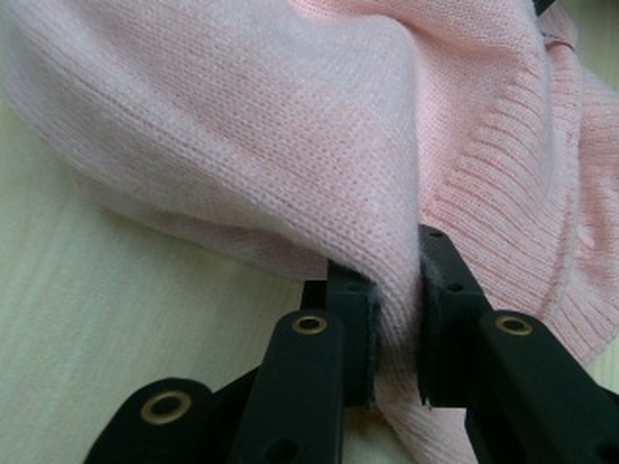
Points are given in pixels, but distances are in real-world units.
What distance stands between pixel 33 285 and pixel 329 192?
0.084m

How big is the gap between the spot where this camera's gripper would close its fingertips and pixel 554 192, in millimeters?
61

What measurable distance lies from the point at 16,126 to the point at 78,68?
2.57 inches

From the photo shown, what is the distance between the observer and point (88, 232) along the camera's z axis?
120 mm

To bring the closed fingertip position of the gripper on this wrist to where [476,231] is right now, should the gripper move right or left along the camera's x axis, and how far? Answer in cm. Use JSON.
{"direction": "right", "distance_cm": 2.3}

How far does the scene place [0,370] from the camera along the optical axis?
105 millimetres

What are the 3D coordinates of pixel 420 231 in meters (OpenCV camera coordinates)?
(0.026, 0.000, 0.098)

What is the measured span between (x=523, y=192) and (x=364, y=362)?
0.219 ft

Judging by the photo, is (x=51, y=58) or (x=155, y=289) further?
(x=155, y=289)

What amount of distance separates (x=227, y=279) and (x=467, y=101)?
0.087 m

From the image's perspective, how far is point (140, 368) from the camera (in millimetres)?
110

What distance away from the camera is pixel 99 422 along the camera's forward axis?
0.104 m

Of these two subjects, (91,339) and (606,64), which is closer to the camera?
(91,339)

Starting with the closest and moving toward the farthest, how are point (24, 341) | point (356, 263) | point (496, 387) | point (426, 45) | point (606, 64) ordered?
point (496, 387), point (356, 263), point (24, 341), point (426, 45), point (606, 64)

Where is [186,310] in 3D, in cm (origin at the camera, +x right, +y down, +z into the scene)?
(-3.3, 2.1, 11.6)

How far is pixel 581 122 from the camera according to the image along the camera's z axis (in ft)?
0.493

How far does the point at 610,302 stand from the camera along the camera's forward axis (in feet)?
0.358

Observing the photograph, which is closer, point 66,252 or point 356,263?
point 356,263

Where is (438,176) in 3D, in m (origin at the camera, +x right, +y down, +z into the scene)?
(0.036, -0.015, 0.113)

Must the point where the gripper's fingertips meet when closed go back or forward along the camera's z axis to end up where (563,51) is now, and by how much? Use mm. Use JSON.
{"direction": "forward", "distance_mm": 46}

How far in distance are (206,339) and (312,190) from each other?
59 millimetres

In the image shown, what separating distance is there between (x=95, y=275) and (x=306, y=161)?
72 mm

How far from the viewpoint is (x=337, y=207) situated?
0.077 metres

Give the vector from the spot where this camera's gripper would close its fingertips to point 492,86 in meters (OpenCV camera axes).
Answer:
(0.034, -0.051, 0.007)

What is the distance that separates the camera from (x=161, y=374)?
110 mm

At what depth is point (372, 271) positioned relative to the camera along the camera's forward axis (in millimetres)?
80

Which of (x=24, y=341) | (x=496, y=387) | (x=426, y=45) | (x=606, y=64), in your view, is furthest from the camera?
(x=606, y=64)
